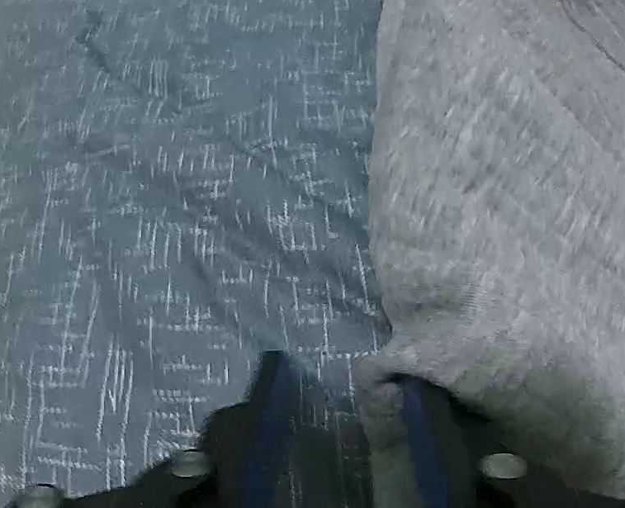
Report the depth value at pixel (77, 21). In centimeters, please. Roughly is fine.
26 centimeters
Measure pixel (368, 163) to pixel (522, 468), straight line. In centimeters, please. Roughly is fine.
14 centimeters
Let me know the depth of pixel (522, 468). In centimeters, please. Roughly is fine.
7 centimeters
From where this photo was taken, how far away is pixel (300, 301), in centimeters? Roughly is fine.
16 centimeters
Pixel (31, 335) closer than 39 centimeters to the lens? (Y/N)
Y
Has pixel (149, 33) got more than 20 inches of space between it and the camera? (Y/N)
N
